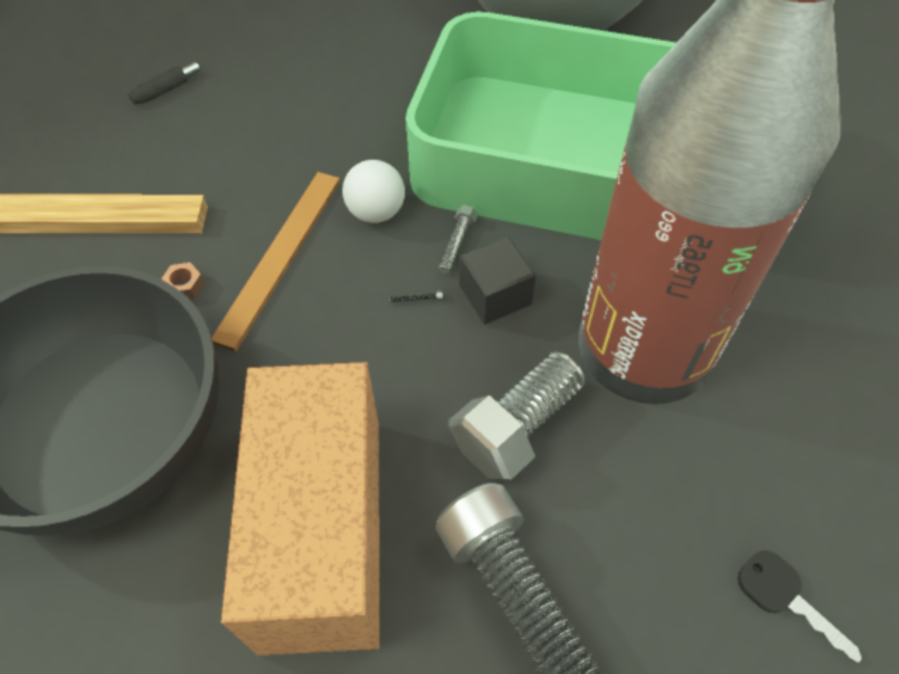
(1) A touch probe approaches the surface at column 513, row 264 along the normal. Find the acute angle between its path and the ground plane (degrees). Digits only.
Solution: 90
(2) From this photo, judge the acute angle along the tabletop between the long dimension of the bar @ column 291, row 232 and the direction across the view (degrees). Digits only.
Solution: 69
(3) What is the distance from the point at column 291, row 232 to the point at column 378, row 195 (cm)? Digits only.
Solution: 5.1
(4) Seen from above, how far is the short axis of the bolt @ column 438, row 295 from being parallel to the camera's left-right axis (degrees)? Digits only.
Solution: 85
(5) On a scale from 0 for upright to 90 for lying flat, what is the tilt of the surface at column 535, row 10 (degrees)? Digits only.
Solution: 28
